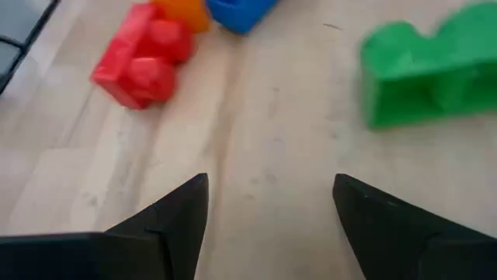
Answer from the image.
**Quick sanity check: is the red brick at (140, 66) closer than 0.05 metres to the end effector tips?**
No

